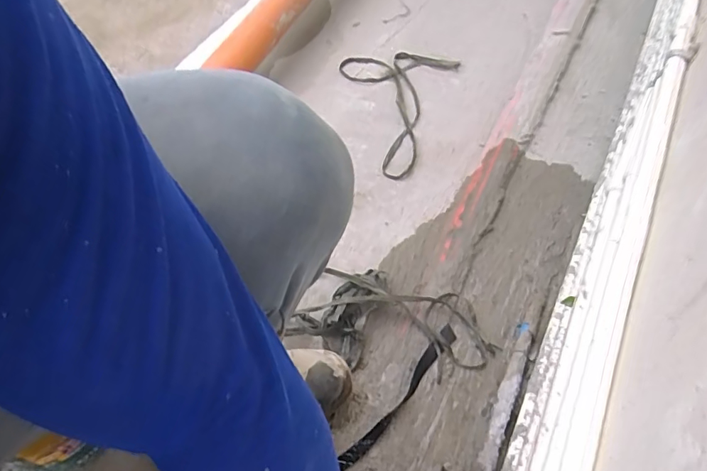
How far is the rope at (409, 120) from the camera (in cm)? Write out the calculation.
Endpoints: (400, 52), (400, 181)
Physical span ≈ 28.6 cm
Span in pixels = 181 - 52 = 129 px
Focal length ≈ 480 px
Depth = focal length * physical span / span in pixels = 480 * 28.6 / 129 = 106.4 cm
